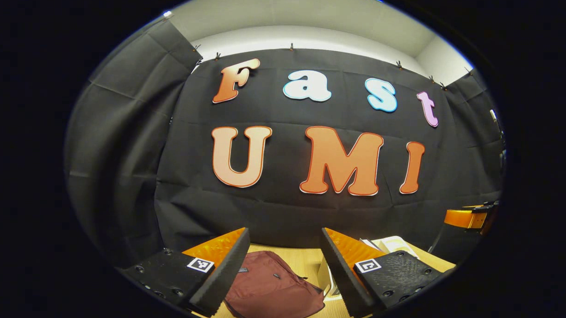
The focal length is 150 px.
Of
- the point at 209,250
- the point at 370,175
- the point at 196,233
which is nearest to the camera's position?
the point at 209,250

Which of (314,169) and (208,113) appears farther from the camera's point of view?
(208,113)

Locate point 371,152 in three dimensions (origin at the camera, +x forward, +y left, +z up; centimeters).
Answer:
(46.3, -31.6, 2.7)

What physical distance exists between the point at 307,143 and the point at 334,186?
19.0 centimetres

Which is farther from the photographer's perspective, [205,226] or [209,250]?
[205,226]

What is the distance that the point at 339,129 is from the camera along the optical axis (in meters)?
0.484

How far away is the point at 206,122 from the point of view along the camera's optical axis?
0.577 meters

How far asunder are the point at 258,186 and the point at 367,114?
513 millimetres

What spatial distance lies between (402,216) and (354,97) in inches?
23.66

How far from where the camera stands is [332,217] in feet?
1.606

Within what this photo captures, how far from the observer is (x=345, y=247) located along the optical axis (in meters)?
0.085

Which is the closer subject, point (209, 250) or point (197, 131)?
point (209, 250)

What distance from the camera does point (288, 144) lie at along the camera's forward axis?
0.507m

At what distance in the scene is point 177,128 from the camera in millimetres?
581

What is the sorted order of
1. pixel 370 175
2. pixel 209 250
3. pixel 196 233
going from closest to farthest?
pixel 209 250 < pixel 370 175 < pixel 196 233

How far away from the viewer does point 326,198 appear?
485mm

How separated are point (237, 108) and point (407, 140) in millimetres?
709

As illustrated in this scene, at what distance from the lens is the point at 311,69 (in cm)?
51.9

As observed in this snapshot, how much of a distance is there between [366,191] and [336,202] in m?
0.118

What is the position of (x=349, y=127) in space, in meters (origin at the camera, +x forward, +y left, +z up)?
(0.479, -0.237, 0.129)

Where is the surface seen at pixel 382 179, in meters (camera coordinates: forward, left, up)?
(0.462, -0.375, -0.086)

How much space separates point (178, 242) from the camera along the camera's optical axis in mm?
533

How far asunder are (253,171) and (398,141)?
0.580 meters
